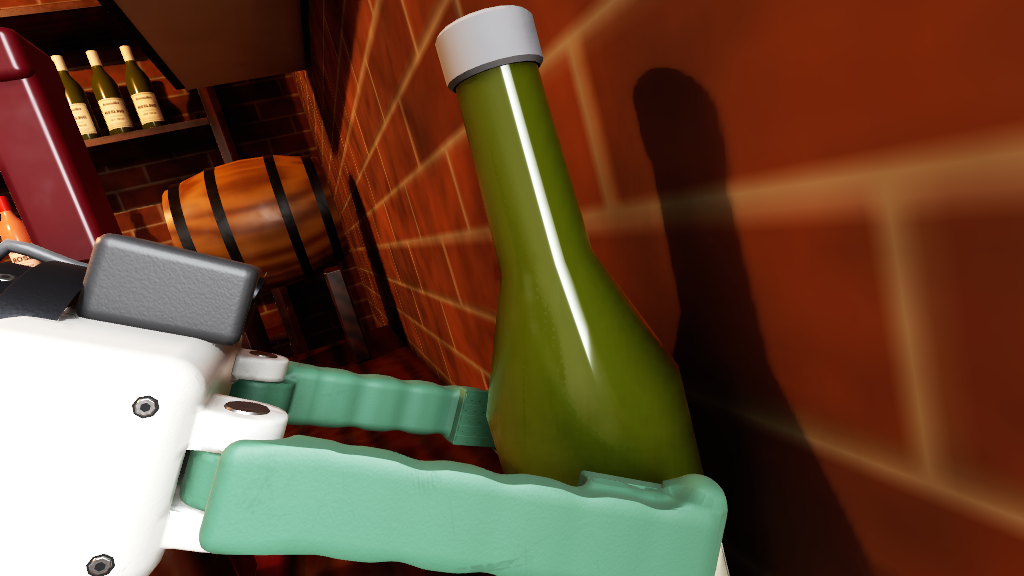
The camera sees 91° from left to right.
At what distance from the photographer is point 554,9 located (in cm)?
21.5

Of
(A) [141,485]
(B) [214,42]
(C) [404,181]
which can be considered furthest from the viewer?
(B) [214,42]

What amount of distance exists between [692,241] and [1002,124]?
93 millimetres

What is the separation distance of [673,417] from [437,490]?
88 mm

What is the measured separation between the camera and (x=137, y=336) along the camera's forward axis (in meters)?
0.114

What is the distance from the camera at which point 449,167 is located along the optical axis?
432 mm

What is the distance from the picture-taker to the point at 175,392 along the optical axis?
0.325 feet

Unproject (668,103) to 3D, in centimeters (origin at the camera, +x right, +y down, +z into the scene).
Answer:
(5.3, -6.2, 17.1)

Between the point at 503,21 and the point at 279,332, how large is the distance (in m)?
1.996

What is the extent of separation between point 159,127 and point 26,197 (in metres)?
1.723

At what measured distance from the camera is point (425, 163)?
0.505 m

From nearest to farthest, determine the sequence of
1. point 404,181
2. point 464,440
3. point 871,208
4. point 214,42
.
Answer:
point 871,208
point 464,440
point 404,181
point 214,42

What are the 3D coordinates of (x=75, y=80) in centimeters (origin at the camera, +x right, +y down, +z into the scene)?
(-161.0, -76.5, 187.7)

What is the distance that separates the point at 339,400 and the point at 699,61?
17.4cm

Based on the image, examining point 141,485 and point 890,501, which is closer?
point 141,485

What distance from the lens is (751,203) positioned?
0.152 meters

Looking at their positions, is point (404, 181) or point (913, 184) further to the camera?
point (404, 181)

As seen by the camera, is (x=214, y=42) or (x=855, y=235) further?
(x=214, y=42)

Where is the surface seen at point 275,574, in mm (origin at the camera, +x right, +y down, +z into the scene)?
(-196, 237, 421)

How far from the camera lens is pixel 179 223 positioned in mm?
1015

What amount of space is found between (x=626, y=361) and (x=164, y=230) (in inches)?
91.66

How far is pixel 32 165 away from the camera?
0.328 meters

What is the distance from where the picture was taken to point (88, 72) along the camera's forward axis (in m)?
1.888
